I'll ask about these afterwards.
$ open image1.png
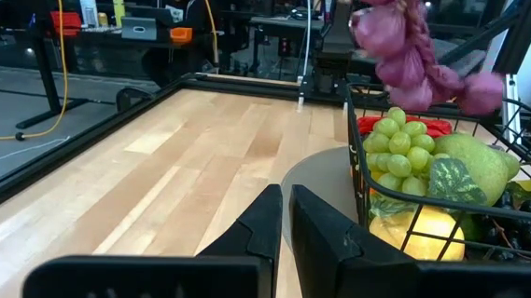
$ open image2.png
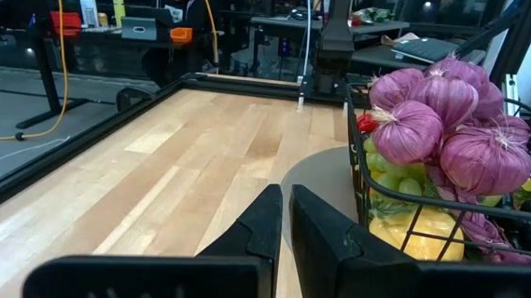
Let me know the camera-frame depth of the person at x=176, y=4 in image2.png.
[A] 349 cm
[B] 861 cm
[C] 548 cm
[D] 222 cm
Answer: [D]
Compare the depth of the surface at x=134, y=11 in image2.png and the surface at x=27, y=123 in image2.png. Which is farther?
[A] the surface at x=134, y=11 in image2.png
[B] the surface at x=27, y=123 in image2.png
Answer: [B]
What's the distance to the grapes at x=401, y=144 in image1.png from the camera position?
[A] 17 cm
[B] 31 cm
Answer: [B]
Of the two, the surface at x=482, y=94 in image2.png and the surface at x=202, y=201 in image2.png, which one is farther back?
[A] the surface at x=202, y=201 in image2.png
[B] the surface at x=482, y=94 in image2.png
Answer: [A]
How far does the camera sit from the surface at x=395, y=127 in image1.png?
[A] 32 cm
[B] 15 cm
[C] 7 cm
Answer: [A]
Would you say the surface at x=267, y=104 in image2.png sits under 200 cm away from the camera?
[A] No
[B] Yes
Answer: [B]
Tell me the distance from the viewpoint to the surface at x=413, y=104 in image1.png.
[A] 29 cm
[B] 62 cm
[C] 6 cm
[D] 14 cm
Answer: [A]
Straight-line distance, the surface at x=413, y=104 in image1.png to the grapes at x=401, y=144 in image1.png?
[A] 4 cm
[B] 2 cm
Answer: [A]
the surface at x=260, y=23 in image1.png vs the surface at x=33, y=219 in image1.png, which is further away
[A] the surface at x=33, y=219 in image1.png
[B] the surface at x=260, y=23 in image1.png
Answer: [B]
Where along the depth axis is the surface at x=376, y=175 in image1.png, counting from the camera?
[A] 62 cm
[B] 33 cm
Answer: [B]
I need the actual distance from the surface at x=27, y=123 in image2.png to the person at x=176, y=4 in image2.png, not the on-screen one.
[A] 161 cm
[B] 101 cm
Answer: [A]
